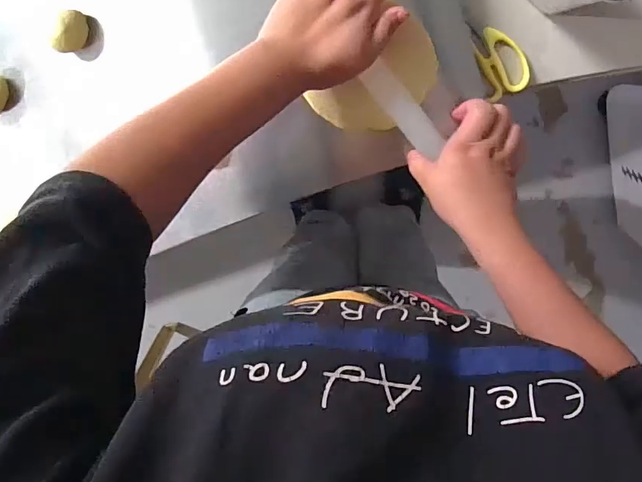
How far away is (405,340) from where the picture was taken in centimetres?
20.2

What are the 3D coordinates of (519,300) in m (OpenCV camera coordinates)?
(0.155, 0.045, 0.341)

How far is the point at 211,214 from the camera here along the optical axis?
47.0 centimetres

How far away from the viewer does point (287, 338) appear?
189 mm

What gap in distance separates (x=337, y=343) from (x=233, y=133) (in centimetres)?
18.8

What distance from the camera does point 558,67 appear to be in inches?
16.22

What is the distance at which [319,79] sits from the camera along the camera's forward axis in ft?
1.10

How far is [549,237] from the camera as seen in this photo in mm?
1222

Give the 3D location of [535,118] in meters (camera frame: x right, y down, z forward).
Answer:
(0.570, -0.346, 1.144)

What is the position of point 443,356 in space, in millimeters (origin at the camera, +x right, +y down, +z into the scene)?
(55, 52, 201)

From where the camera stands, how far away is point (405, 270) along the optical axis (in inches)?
38.55

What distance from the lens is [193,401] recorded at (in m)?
0.16

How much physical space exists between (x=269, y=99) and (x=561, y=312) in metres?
0.28

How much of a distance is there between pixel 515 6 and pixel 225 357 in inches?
16.75

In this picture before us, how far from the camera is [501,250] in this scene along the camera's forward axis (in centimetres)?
34.8
